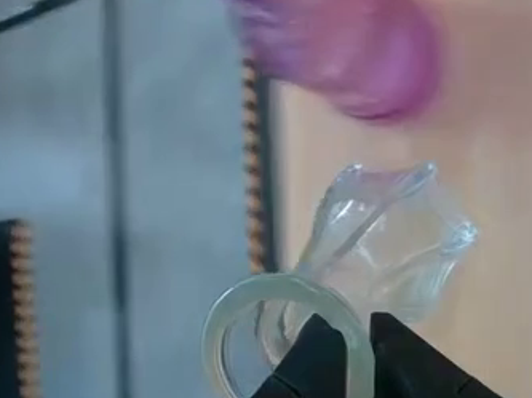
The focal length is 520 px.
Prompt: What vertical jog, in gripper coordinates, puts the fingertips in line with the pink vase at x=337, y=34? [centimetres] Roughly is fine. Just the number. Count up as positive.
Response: 6

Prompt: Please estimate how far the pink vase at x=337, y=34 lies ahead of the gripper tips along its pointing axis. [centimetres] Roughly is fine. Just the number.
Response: 11

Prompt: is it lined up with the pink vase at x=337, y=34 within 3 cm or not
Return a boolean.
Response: False

